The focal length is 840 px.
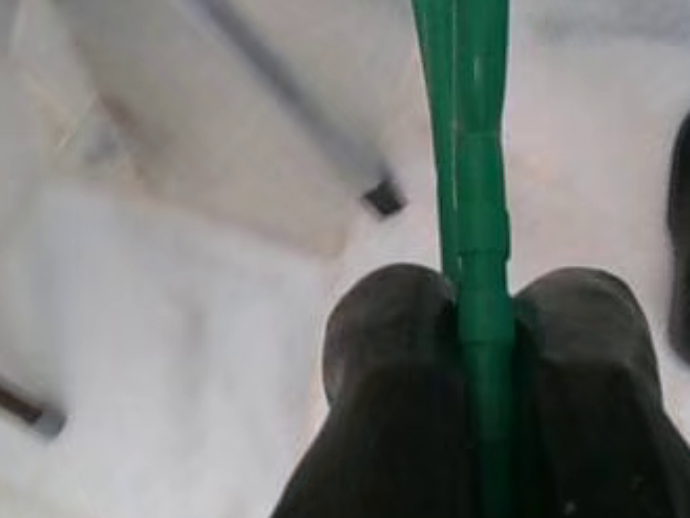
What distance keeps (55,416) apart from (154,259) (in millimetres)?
172

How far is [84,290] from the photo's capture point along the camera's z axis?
2.277ft

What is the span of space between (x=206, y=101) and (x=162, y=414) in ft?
0.83

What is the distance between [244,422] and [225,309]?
0.09 m

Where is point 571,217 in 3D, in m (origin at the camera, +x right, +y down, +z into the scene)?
(0.159, -0.029, 0.580)

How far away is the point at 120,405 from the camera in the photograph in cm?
70.0

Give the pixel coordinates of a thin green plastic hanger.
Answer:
[466,51]

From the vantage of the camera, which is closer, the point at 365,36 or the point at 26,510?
the point at 365,36

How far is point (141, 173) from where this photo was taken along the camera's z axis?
2.172 feet

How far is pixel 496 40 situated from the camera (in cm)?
8.6

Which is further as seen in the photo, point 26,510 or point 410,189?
point 26,510

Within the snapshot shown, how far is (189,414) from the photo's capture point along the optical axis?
26.84 inches

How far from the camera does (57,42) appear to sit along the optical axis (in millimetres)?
676

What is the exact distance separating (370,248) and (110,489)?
311 millimetres

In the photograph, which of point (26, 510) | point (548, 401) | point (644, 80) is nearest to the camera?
point (548, 401)

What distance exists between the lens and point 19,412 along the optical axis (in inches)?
27.05

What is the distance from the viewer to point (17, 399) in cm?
68.7

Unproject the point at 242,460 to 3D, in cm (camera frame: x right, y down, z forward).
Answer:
(-8.1, 16.2, 67.4)
